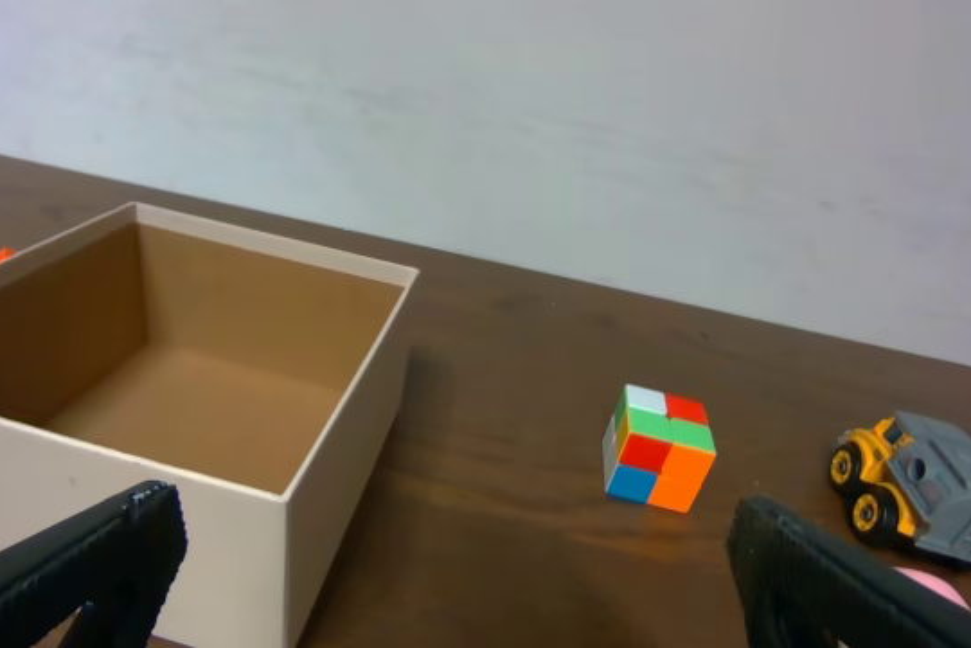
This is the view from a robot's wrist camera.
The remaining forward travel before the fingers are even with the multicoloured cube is eight inches.
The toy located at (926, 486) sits fourteen inches from the gripper's fingertips.
